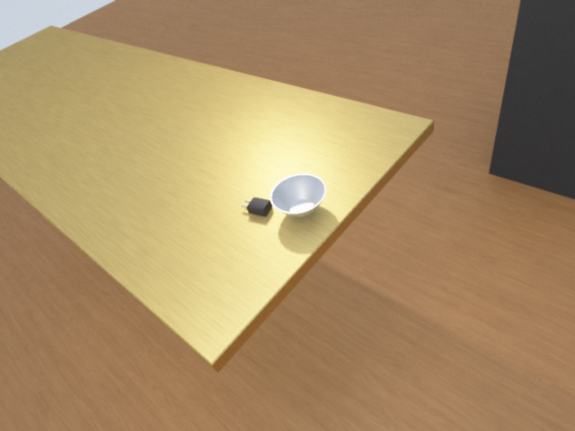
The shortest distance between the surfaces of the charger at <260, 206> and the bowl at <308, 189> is 0.8 inches.
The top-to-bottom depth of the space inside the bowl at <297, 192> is 1.5 inches.
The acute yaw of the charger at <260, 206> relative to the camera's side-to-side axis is 26 degrees.
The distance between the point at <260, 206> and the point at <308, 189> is 3.6 inches.
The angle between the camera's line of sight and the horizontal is 45 degrees.
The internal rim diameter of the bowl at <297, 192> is 3.7 inches.
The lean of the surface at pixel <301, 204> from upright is 89 degrees.
